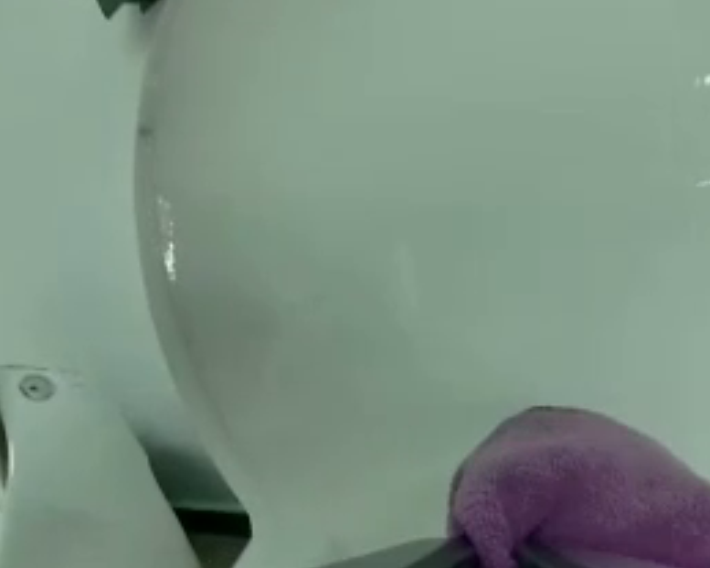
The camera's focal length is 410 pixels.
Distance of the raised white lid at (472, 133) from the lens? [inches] 6.4 inches, roughly.
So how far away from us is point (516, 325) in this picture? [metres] Approximately 0.164 metres.
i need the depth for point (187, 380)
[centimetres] Roughly 27.8 centimetres.
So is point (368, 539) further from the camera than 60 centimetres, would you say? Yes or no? No.
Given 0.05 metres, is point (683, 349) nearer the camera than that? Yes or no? No.
